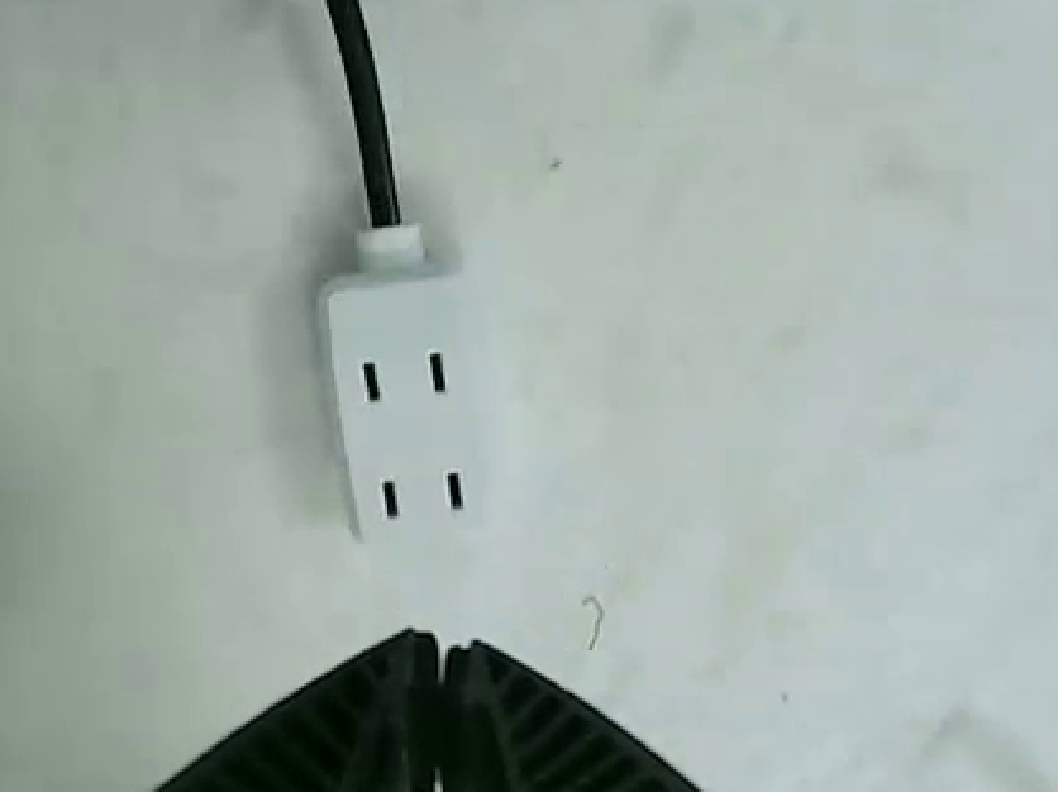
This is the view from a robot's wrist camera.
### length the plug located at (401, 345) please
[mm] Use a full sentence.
Measured along its longest side, the plug located at (401, 345) is about 65 mm.

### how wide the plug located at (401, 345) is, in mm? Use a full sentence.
From the image, the width of the plug located at (401, 345) is estimated at 30 mm.

